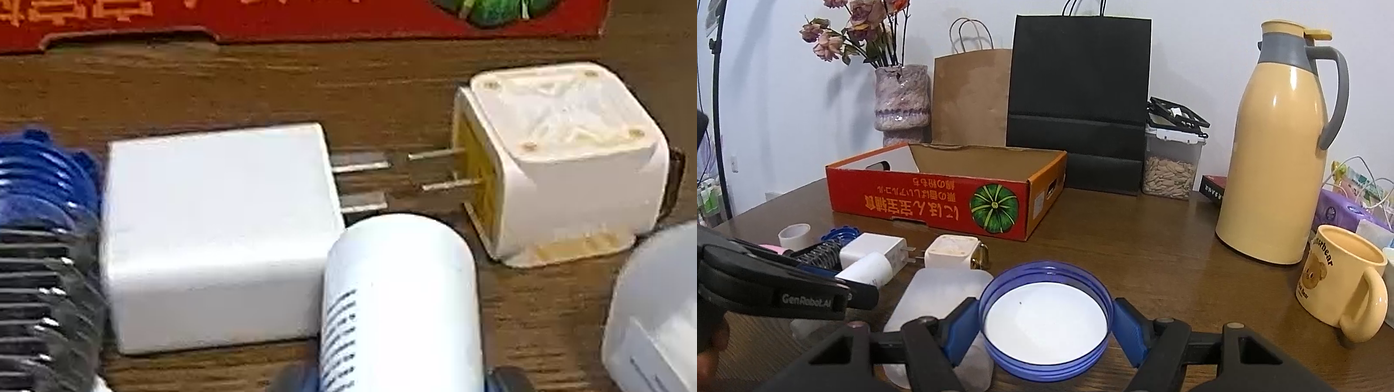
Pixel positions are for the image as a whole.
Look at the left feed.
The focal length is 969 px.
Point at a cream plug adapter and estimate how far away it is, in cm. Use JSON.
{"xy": [557, 157], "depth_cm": 21.5}
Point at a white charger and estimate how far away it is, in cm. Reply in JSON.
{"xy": [216, 234], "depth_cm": 19.5}
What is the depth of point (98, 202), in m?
0.21
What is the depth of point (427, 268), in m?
0.16
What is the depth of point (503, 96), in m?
0.23
